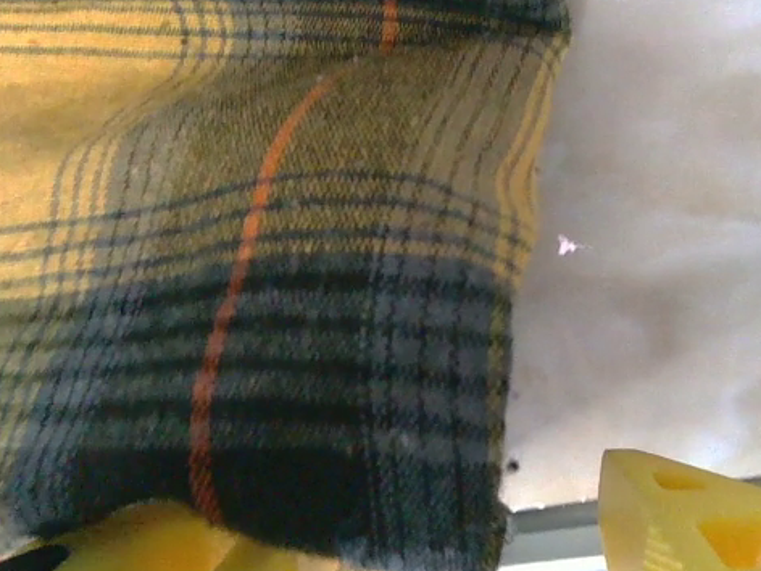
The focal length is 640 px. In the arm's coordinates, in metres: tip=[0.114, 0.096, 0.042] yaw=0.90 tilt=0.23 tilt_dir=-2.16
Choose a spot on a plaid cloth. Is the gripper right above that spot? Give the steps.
Plaid cloth: at (252, 73)
Going straight down, the gripper lands at: (509, 343)
Gap right in the image ≈ -0.044 m
Gap up in the image ≈ 0.051 m
Image right, in the arm's axes = (cos(yaw), sin(yaw)) = (cos(0.90), sin(0.90)) = (0.622, 0.783)
Image up, in the arm's axes = (-sin(yaw), cos(yaw)) = (-0.783, 0.622)
Move = gap right · image right + gap up · image up = -0.044 · (0.622, 0.783) + 0.051 · (-0.783, 0.622) = (-0.067, -0.003) m
Goal = tip + move = (0.114, 0.096) + (-0.067, -0.003) = (0.047, 0.093) m
Distance to move = √((-0.067)² + (-0.003)²) = 0.067 m
Lined up (within 0.02 m)? 0.067 ≥ 0.02, so no
